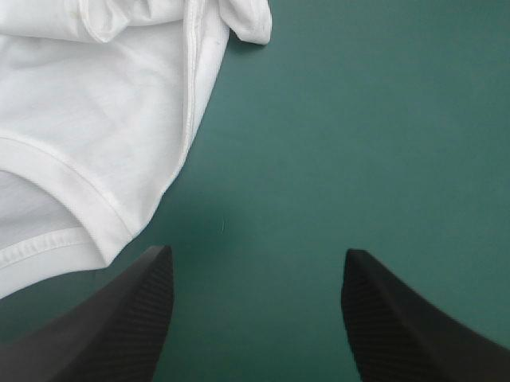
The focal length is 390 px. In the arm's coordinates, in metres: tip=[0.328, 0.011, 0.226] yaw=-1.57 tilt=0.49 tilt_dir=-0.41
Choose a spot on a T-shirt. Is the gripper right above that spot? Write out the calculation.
T-shirt: pixel (96, 104)
Going straight down, the gripper lands at: (209, 236)
Error right in the image: about -0.074 m
Error up in the image: about 0.083 m
Image right, in the arm's axes = (cos(yaw), sin(yaw)) = (cos(-1.57), sin(-1.57)) = (0.001, -1.000)
Image up, in the arm's axes = (-sin(yaw), cos(yaw)) = (1.000, 0.001)
Move = error right * image right + error up * image up = -0.074 * (0.001, -1.000) + 0.083 * (1.000, 0.001) = (0.083, 0.074) m
Goal = tip + move = (0.328, 0.011) + (0.083, 0.074) = (0.411, 0.085) m
Distance to move = sqrt(0.083^2 + 0.074^2) = 0.111 m
Lined up (within 0.02 m)? 0.111 >= 0.02, so no
